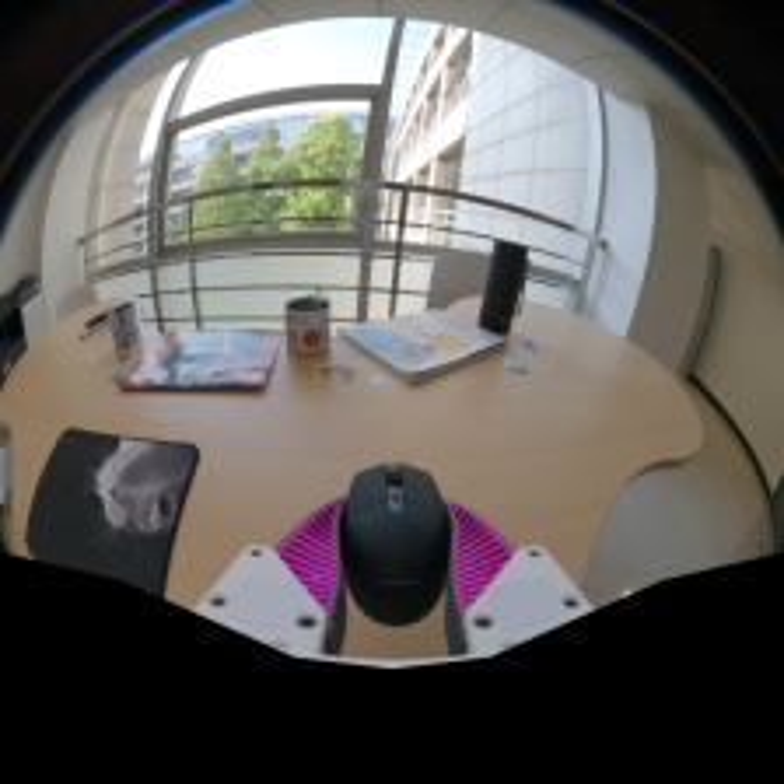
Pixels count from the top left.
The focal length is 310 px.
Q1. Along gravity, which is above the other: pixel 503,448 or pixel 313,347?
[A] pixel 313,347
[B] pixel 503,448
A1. [A]

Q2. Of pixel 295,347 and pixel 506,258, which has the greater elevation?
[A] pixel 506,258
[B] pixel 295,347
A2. [A]

